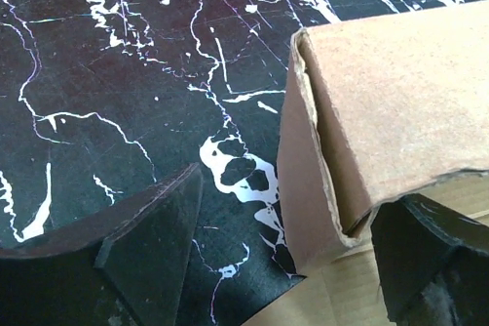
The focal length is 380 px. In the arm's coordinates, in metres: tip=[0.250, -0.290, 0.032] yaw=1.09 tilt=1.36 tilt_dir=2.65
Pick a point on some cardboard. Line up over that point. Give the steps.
Cardboard: at (408, 102)
Where the gripper would land: (281, 175)
Offset right in the image ≈ 0.024 m
Offset up in the image ≈ -0.010 m (measured in the arm's xy plane; from this camera angle, the point appears above the landing spot)
Image right, in the arm's axes = (cos(yaw), sin(yaw)) = (cos(1.09), sin(1.09)) = (0.462, 0.887)
Image up, in the arm's axes = (-sin(yaw), cos(yaw)) = (-0.887, 0.462)
Move = offset right · image right + offset up · image up = 0.024 · (0.462, 0.887) + (-0.010) · (-0.887, 0.462) = (0.020, 0.017) m
Goal = tip + move = (0.250, -0.290) + (0.020, 0.017) = (0.270, -0.273) m
Length of the move = √(0.020² + 0.017²) = 0.026 m
Lined up before the move (within 0.02 m)? 0.026 ≥ 0.02, so no
